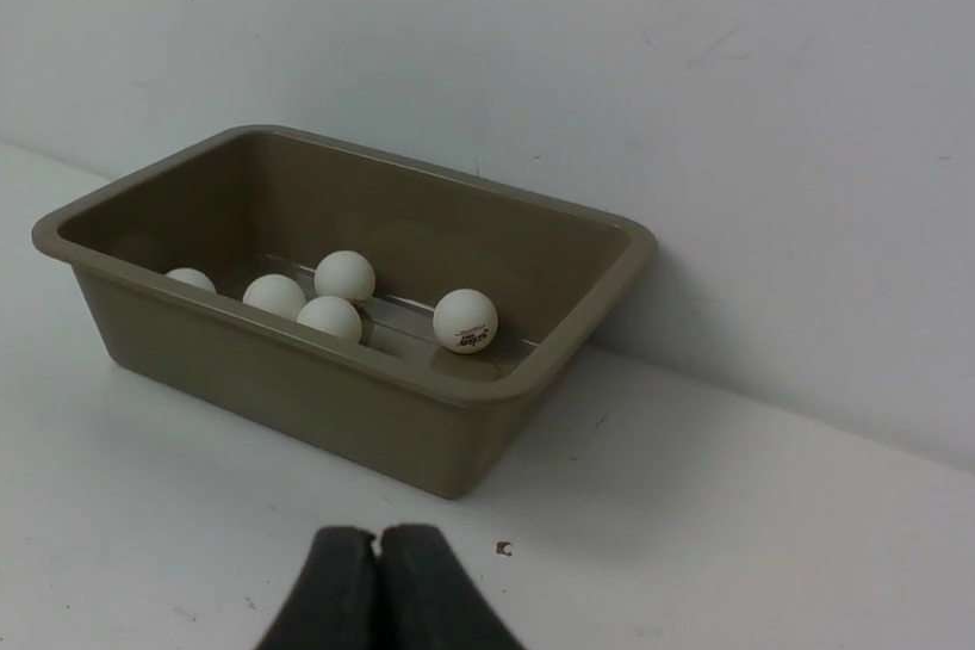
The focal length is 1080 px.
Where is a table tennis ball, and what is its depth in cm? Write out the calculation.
Location: (465, 323)
Edges: (433, 321), (497, 321)
Size in pixels = 497 - 433 = 64 px
Real size ~ 4.0 cm
Distance = focal length * real size / size in pixels = 1080 * 4.0 / 64 = 67.5 cm
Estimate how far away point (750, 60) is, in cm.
57.1
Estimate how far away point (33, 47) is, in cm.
87.4
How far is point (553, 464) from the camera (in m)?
0.593
